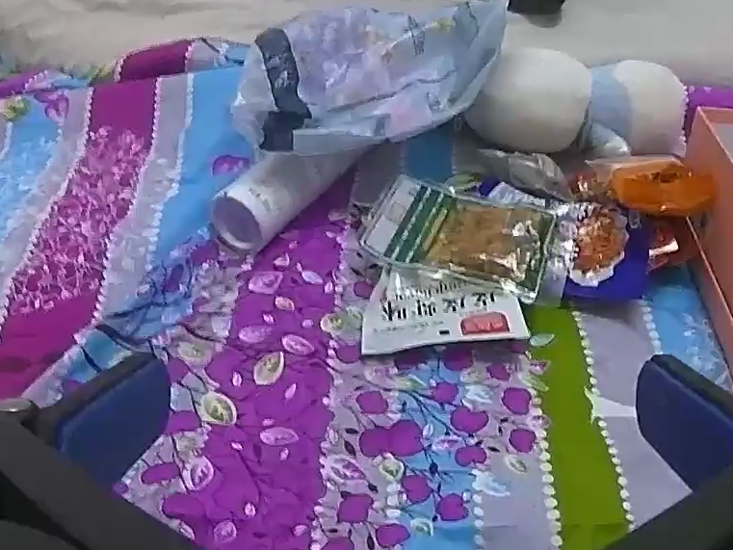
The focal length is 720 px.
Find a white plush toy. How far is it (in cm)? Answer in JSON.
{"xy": [537, 103], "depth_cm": 66.6}
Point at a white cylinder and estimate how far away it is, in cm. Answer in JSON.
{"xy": [259, 203], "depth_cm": 57.5}
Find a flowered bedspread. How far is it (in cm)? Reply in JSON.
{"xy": [34, 243], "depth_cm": 56.1}
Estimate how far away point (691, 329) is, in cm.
52.7
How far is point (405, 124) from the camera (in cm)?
62.6
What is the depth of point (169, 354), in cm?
46.6
